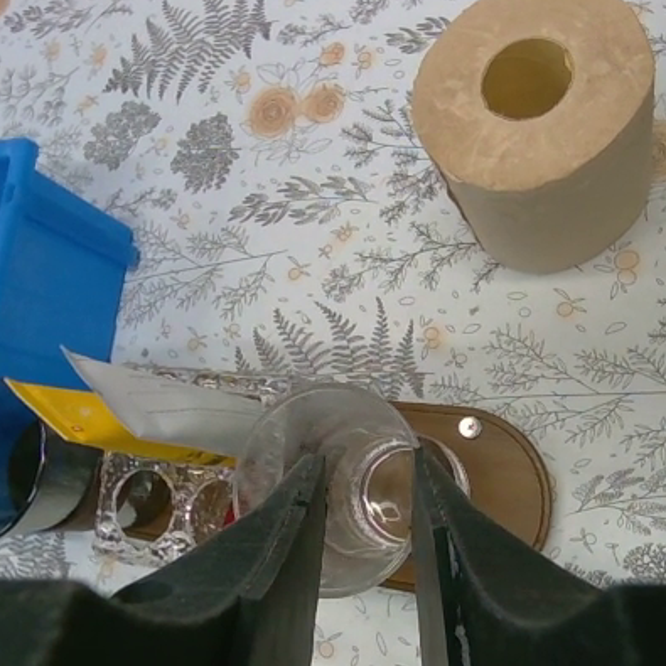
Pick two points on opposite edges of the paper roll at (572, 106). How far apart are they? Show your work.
True size ≈ 9.7 cm
Endpoints: (445, 179), (653, 61)
Size in the image = √((653 − 445)² + (179 − 61)²) = 239 px
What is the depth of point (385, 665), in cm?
37.2
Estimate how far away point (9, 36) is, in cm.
60.2
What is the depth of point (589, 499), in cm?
35.0
